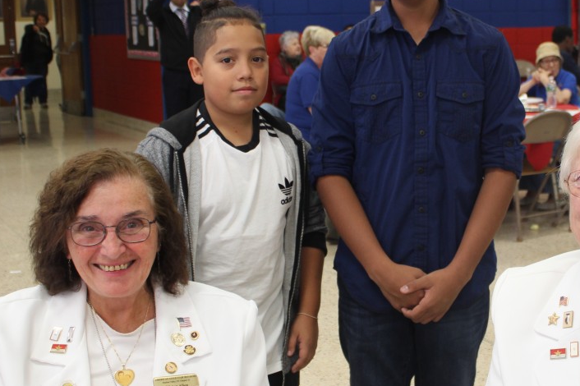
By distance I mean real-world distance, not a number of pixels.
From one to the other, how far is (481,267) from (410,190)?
28cm

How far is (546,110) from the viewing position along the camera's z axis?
582 centimetres

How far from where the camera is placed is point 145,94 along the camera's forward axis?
10820 millimetres

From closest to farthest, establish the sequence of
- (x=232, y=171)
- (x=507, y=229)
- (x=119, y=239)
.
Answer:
1. (x=119, y=239)
2. (x=232, y=171)
3. (x=507, y=229)

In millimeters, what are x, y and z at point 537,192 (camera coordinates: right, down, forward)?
(1774, -2, 6078)

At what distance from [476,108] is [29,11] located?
1523 centimetres

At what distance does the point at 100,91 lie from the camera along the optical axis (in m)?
12.8

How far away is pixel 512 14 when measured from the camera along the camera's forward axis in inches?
429

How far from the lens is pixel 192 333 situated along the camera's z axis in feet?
5.53

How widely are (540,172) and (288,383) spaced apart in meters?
4.14

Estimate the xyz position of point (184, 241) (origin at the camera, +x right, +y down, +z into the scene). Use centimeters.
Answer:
(-21, 10, 179)

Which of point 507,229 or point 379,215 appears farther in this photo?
point 507,229

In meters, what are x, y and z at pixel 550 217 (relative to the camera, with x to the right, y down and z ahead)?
(1.92, 0.18, 6.25)

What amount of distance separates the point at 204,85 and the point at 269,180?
0.93 feet

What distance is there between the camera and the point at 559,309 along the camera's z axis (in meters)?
1.53

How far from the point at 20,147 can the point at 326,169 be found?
28.8 ft

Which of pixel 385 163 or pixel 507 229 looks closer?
pixel 385 163

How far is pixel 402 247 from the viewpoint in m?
2.05

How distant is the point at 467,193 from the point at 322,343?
2111 mm

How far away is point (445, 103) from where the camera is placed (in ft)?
6.55

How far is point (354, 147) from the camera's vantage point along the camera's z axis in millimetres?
2090

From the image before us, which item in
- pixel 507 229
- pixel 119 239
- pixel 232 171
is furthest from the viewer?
pixel 507 229
